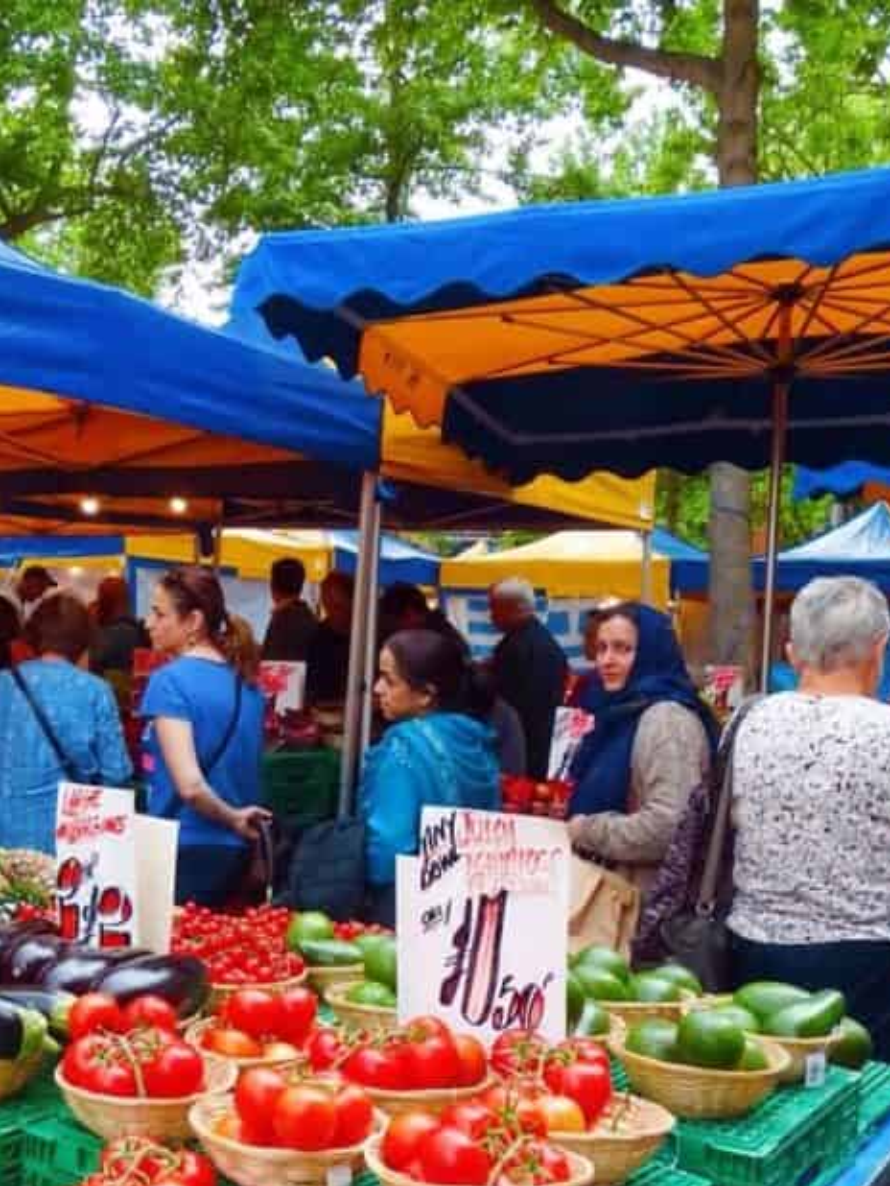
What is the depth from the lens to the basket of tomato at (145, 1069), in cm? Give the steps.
Opposite edges: (55, 1071), (236, 1070)
Physical span parallel to the image plane ≈ 29.5 cm
Span in pixels = √((236 − 55)² + (1071 − 1070)²) = 181 px
Focal length ≈ 1410 px
Depth = focal length × physical span / span in pixels = 1410 × 29.5 / 181 = 229.8 cm
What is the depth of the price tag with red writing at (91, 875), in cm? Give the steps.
Opposite edges: (96, 785), (94, 945)
Physical span parallel to the image plane ≈ 36.6 cm
Span in pixels = √((96 − 94)² + (945 − 785)²) = 160 px
Depth = focal length × physical span / span in pixels = 1410 × 36.6 / 160 = 322.5 cm
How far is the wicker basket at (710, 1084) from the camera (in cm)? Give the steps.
Opposite edges: (622, 1070), (790, 1062)
Physical span parallel to the image plane ≈ 30.3 cm
Span in pixels = √((790 − 622)² + (1070 − 1062)²) = 168 px
Depth = focal length × physical span / span in pixels = 1410 × 30.3 / 168 = 254.3 cm
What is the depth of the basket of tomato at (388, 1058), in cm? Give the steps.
Opposite edges: (311, 1066), (488, 1048)
Physical span parallel to the image plane ≈ 29.5 cm
Span in pixels = √((488 − 311)² + (1066 − 1048)²) = 178 px
Depth = focal length × physical span / span in pixels = 1410 × 29.5 / 178 = 233.7 cm
